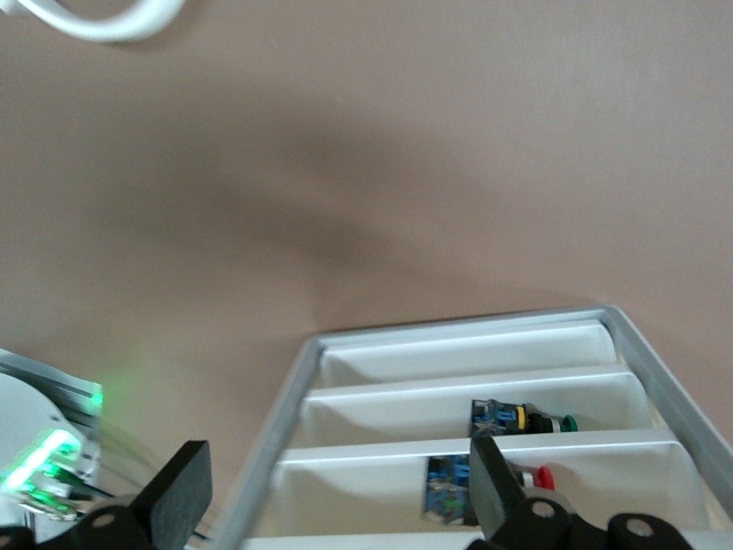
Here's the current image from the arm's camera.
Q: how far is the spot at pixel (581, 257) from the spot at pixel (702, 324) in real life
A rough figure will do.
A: 0.12 m
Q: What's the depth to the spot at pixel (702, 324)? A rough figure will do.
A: 0.38 m
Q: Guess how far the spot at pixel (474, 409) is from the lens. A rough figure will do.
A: 0.34 m
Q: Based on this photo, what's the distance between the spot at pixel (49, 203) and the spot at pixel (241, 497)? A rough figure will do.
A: 0.35 m
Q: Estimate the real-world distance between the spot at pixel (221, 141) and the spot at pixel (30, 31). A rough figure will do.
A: 0.17 m
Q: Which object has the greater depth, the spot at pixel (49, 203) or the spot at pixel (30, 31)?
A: the spot at pixel (49, 203)
